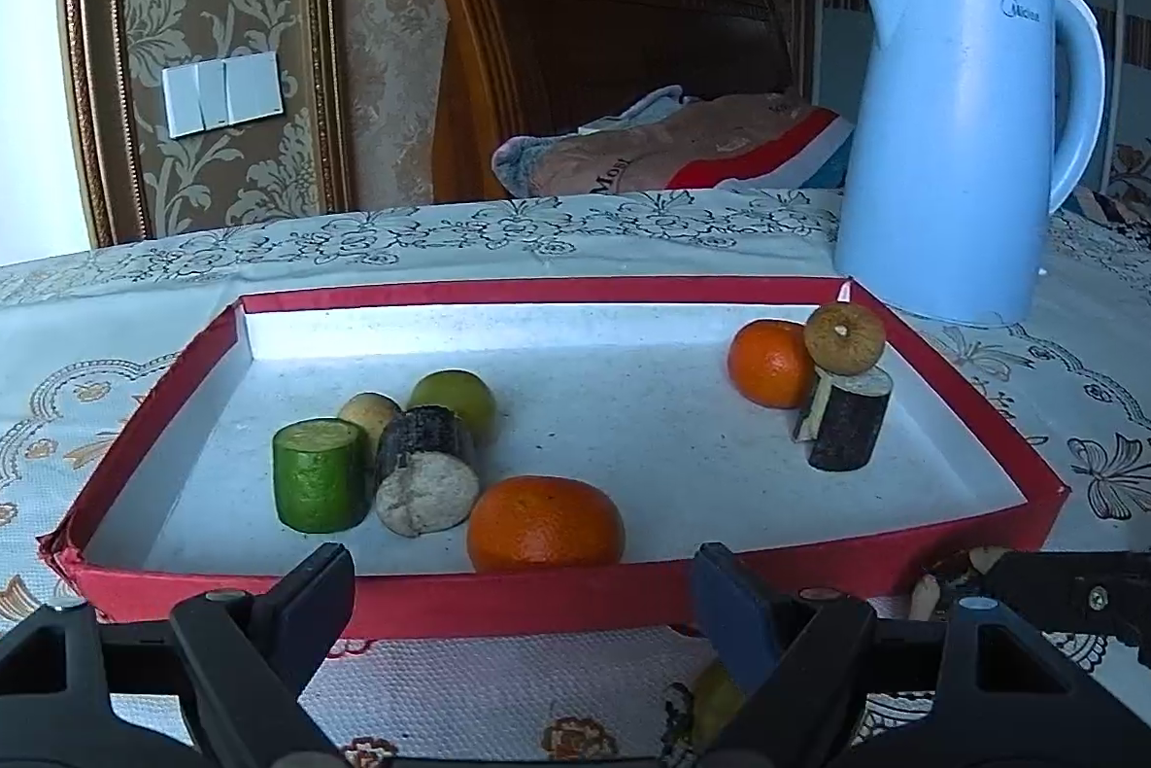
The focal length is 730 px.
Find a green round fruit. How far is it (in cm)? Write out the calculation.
Pixel: (458, 390)
Opposite edges: (418, 380), (494, 418)
Apparent size = √((494 - 418)² + (418 - 380)²) = 85 px
Real size ≈ 3.1 cm
Depth = focal length × real size / apparent size = 730 × 3.1 / 85 = 26.6 cm
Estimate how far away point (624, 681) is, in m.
0.183
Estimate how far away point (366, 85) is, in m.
1.073
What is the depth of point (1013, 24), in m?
0.311
